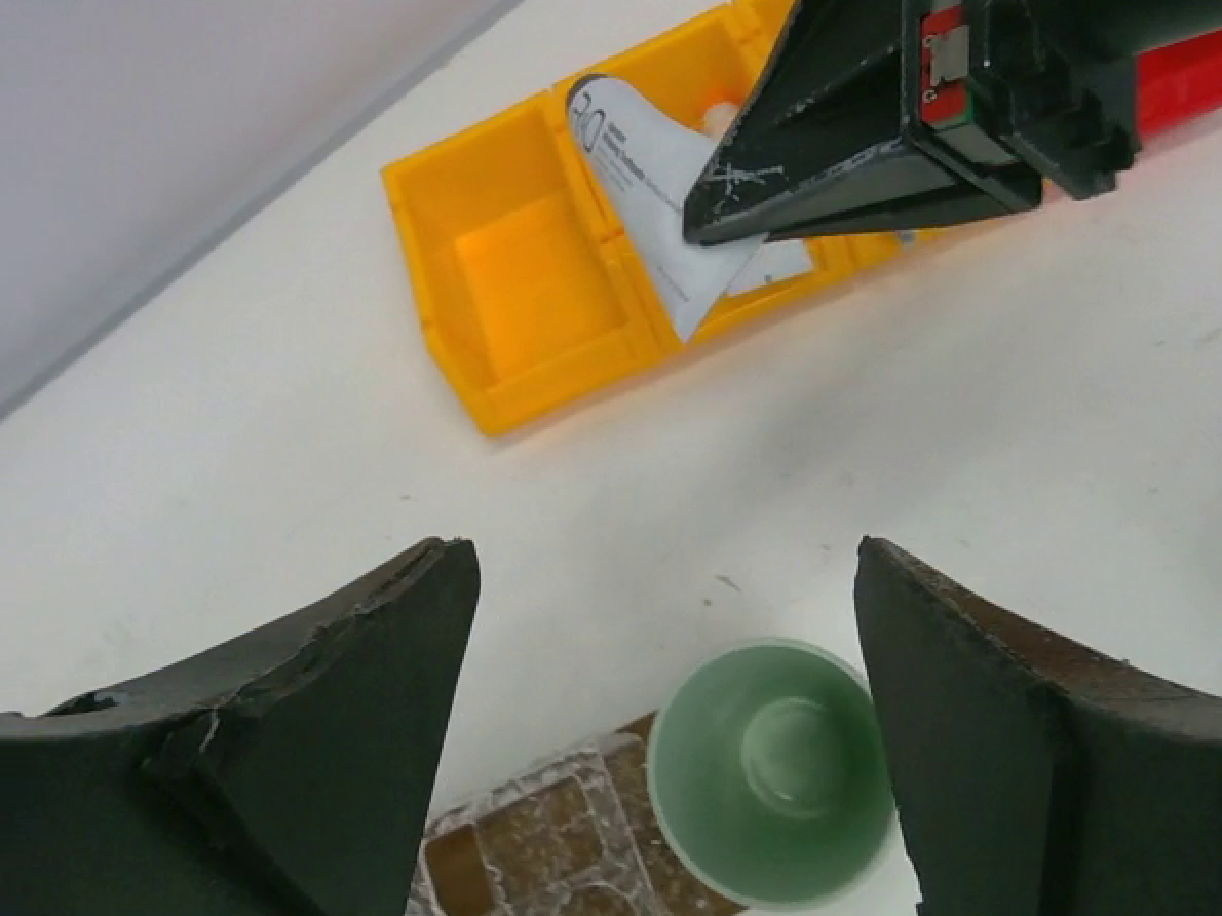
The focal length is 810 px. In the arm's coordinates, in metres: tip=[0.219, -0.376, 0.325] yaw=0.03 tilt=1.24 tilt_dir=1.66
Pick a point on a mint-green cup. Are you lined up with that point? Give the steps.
Mint-green cup: pixel (769, 783)
Going straight down, the gripper lands at: (737, 658)
Offset right in the picture: about 0.003 m
Offset up in the picture: about -0.044 m
Picture right, in the arm's axes = (cos(yaw), sin(yaw)) = (cos(0.03), sin(0.03)) = (1.000, 0.030)
Picture up, in the arm's axes = (-sin(yaw), cos(yaw)) = (-0.030, 1.000)
Move = offset right * picture right + offset up * picture up = 0.003 * (1.000, 0.030) + (-0.044) * (-0.030, 1.000) = (0.004, -0.044) m
Goal = tip + move = (0.219, -0.376) + (0.004, -0.044) = (0.223, -0.420) m
Distance to move = sqrt(0.004^2 + (-0.044)^2) = 0.044 m
Lined up (within 0.02 m)? 0.044 >= 0.02, so no
